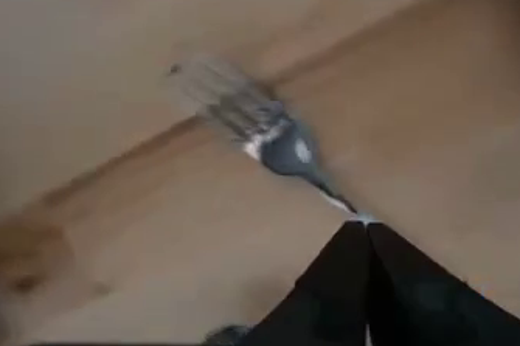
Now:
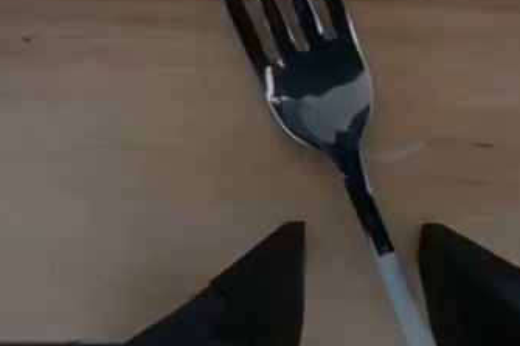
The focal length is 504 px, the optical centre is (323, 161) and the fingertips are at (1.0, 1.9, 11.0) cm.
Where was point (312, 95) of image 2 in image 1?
[277, 148]
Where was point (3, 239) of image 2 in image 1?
[166, 299]
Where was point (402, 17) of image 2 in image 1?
[306, 82]
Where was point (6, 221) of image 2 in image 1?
[164, 288]
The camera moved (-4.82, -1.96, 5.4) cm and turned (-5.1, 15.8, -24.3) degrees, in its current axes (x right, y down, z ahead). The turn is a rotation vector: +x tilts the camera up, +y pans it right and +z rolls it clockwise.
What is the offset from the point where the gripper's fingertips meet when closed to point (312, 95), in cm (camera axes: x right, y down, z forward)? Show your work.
Same point in image 1: (277, 148)
Lens distortion: small
Corrected for the turn = (277, 148) rotated by (5.1, -15.8, 24.3) degrees = (153, 52)
Parallax in x = 153 − 312 = -159 px
Pixels from centre = 153 − 323 = -170 px
Depth = (focal length × move right − pixels from centre × move ahead) ÷ parallax = (504 × (-4.82) − (-170) × 5.4) ÷ (-159) = (-2429.28 − (-918)) ÷ (-159) = -1511.28 ÷ (-159) = 9.5 cm
Right of the camera = (x − centre x) × depth ÷ focal length = (312 − 323) × 9.5 ÷ 504 = -0.2 cm
Down from the camera = (y − centre y) × depth ÷ focal length = (95 − 161) × 9.5 ÷ 504 = -1.2 cm
Offset = (right, down, depth) − fingertips = (-0.2, -1.2, 9.5) − (1.0, 1.9, 11.0) = (-1.2, -3.1, -1.5) cm
Would the fingertips close on that exact spot? no
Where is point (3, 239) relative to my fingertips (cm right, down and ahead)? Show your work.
Same point in image 1: (166, 299)
Lens distortion: small
Corrected for the turn = (166, 299) rotated by (5.1, -15.8, 24.3) degrees = (-40, 152)
Parallax in y = 152 − 239 = -87 px
Pixels from centre = 152 − 161 = -9 px
Depth = (focal length × move down − pixels from centre × move ahead) ÷ parallax = (504 × (-1.96) − (-9) × 5.4) ÷ (-87) = (-987.84 − (-48.6)) ÷ (-87) = -939.24 ÷ (-87) = 10.8 cm
Right of the camera = (x − centre x) × depth ÷ focal length = (3 − 323) × 10.8 ÷ 504 = -6.9 cm
Down from the camera = (y − centre y) × depth ÷ focal length = (239 − 161) × 10.8 ÷ 504 = 1.7 cm
Offset = (right, down, depth) − fingertips = (-6.9, 1.7, 10.8) − (1.0, 1.9, 11.0) = (-7.9, -0.2, -0.2) cm
Would the fingertips close on that exact spot? no
